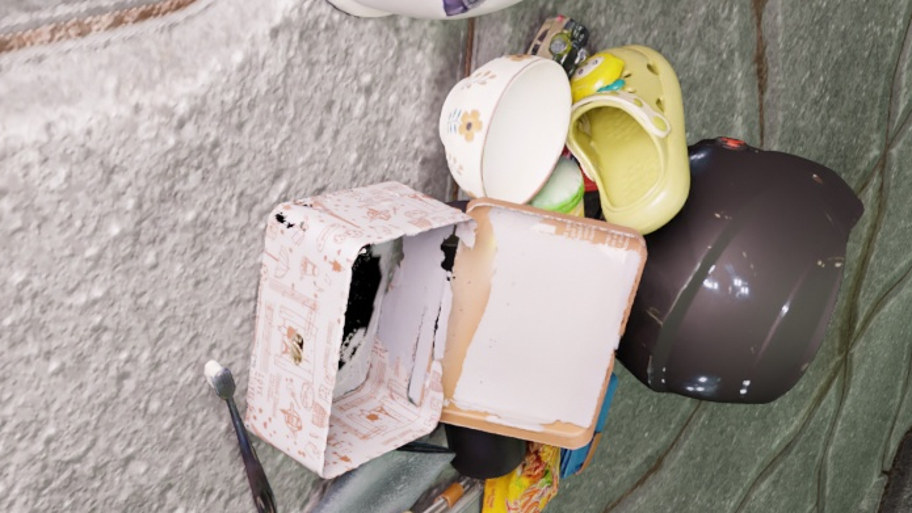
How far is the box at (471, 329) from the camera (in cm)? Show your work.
Edge pixels: (253, 326), (626, 323)
Physical span ≈ 26.1 cm
Apparent span = sqrt((626 - 253)^2 + (326 - 323)^2) = 373 px
Focal length ≈ 1200 px
Distance = focal length * physical span / apparent span = 1200 * 26.1 / 373 = 84.0 cm
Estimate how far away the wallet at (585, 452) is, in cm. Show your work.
Edge pixels: (617, 388), (559, 477)
Physical span ≈ 11.1 cm
Apparent span = sqrt((617 - 559)^2 + (477 - 388)^2) = 106 px
Distance = focal length * physical span / apparent span = 1200 * 11.1 / 106 = 125.7 cm
